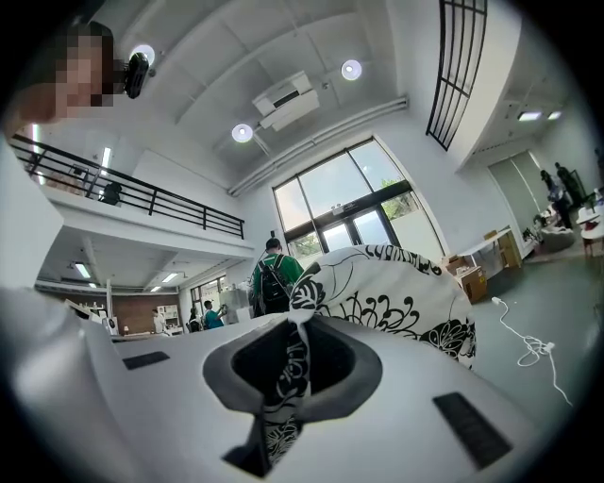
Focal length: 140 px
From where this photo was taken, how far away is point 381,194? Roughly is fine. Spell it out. ten feet
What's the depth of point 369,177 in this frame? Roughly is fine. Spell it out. eleven feet
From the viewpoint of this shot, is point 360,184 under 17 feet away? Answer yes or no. yes
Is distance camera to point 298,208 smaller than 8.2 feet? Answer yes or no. no
